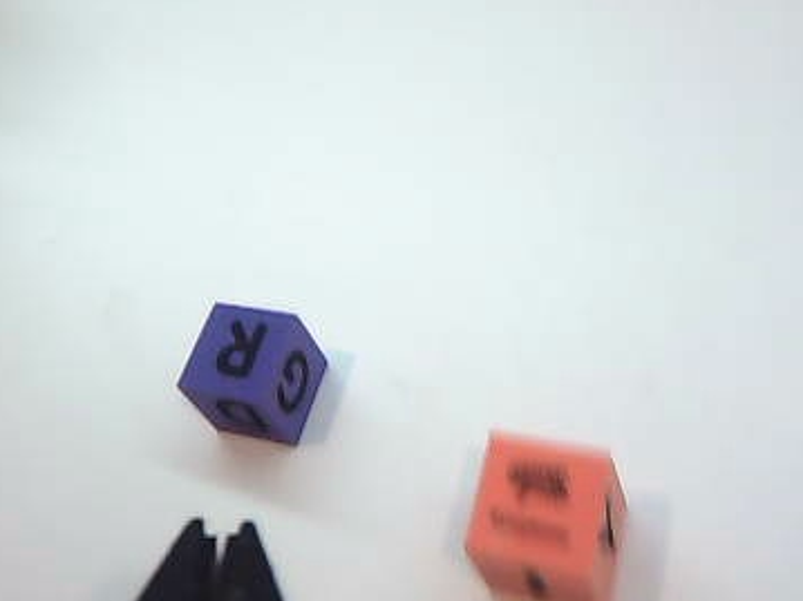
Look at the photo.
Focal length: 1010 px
**A point one quarter of the way from the purple block @ <253, 371> toward the orange block @ <546, 523> lies on which side of the purple block @ <253, 371>, left or right?**
right

**If the image were spun half a turn in its own plane, would the purple block @ <253, 371> lie to the right or left of the orange block @ <546, 523>?**
right

